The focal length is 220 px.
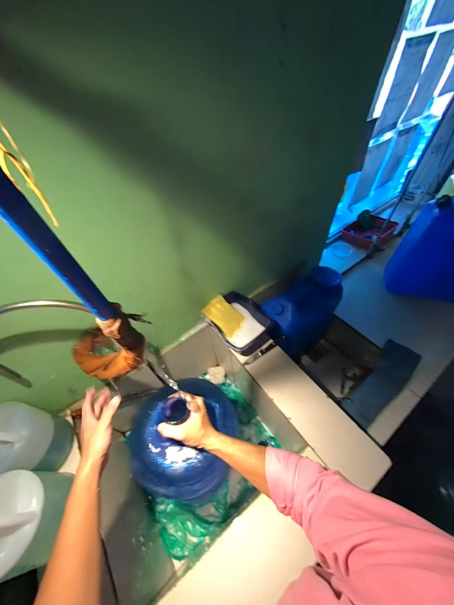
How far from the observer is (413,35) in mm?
764

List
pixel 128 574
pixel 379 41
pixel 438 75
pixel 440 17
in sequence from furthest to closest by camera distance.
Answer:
pixel 438 75, pixel 440 17, pixel 128 574, pixel 379 41

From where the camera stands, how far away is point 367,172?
1.133 metres

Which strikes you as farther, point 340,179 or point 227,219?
point 340,179

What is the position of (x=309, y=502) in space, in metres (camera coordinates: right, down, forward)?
(0.125, 0.304, 0.337)

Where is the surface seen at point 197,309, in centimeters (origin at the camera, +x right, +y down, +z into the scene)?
(-10.0, 2.4, 75.9)

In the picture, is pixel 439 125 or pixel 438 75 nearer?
pixel 438 75

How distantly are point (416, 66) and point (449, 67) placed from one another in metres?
0.351

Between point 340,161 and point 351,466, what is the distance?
2.952 feet

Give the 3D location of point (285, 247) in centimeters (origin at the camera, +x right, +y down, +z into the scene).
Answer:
(23.4, -21.8, 88.2)

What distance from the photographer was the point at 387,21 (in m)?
0.542

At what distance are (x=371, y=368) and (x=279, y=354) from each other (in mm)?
501

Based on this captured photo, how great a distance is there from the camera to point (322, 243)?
0.971 metres

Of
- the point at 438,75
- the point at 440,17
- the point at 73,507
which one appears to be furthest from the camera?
the point at 438,75

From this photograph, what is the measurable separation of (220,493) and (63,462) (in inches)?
20.53

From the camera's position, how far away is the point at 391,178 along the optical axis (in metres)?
1.371

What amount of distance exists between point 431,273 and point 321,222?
0.524 m

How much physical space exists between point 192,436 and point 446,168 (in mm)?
2002

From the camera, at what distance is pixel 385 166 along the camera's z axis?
122.3cm

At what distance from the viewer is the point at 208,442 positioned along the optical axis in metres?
0.432

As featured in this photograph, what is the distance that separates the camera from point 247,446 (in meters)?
0.420

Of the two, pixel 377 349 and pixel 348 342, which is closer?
pixel 377 349

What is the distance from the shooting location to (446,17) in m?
0.818
